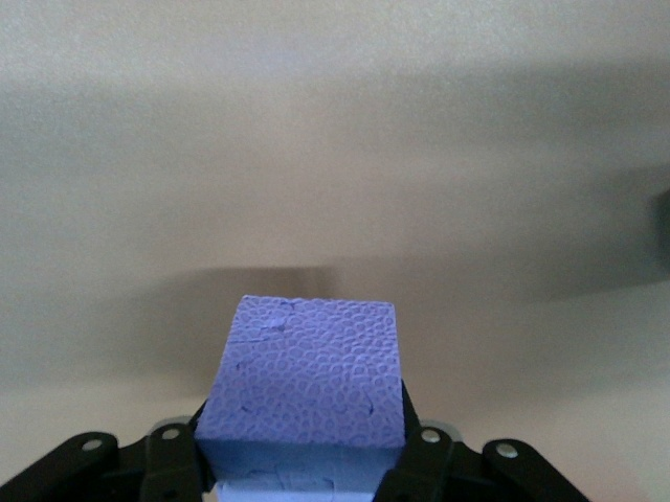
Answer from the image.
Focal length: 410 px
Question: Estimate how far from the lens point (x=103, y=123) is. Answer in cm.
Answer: It's 16.7cm away.

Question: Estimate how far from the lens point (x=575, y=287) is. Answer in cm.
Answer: It's 23.0cm away.

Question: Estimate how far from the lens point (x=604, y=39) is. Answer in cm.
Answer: It's 17.7cm away.

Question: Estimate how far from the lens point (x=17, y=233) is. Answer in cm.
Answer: It's 18.1cm away.

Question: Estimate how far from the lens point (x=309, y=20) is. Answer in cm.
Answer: It's 16.1cm away.

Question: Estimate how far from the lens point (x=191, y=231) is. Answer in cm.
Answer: It's 19.0cm away.

